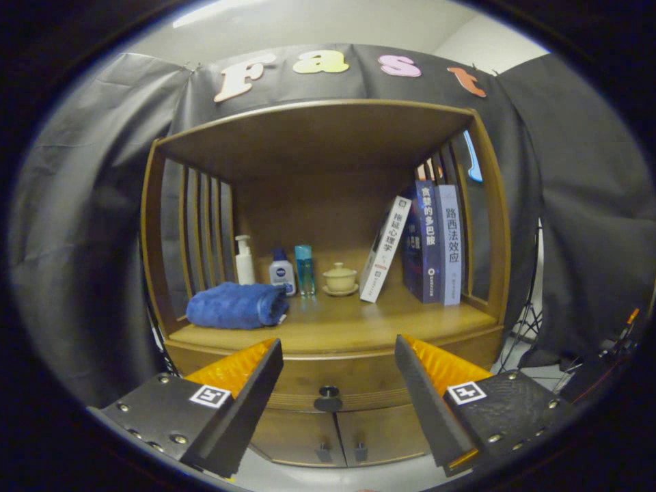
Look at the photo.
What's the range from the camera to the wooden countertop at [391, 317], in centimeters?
approx. 34.9 cm
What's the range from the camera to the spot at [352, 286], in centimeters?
approx. 51.1 cm
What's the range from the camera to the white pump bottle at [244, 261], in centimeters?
approx. 53.0 cm
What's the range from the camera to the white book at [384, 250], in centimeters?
approx. 43.6 cm
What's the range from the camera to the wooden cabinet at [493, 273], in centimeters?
approx. 27.0 cm
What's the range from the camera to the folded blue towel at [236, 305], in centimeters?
approx. 33.0 cm
